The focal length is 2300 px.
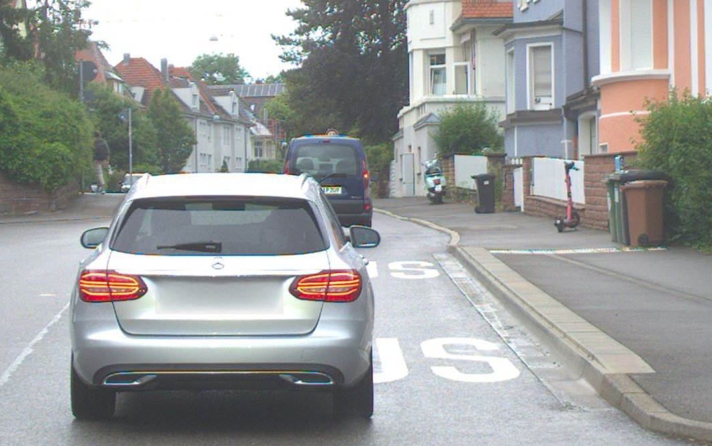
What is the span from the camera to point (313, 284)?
12399 mm

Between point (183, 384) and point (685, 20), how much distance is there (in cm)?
3379

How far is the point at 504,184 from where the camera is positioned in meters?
53.8

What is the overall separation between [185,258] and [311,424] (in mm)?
1128

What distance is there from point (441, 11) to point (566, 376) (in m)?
59.7

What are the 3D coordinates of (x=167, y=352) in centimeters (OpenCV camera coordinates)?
(-100, 68, 1222)

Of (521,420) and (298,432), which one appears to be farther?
(521,420)

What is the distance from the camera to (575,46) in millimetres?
58001

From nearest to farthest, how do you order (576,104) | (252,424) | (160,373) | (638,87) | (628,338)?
(160,373), (252,424), (628,338), (638,87), (576,104)

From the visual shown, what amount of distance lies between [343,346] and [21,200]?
139 feet

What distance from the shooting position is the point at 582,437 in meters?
12.8

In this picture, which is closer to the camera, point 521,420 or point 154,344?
point 154,344

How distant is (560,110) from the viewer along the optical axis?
2298 inches

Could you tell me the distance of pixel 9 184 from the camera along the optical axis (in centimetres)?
5403

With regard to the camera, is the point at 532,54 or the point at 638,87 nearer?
the point at 638,87

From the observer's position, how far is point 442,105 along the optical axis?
7398 centimetres

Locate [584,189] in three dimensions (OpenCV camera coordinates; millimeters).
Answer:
(4544, -667, 45946)

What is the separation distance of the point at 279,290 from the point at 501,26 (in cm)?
6027

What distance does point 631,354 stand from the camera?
16.2m

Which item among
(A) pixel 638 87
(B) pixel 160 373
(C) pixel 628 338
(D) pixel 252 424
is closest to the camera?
(B) pixel 160 373

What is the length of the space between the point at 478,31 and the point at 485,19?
319 cm

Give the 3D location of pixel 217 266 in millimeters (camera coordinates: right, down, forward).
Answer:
(-743, 228, 12336)

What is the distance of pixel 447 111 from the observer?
72.1 m
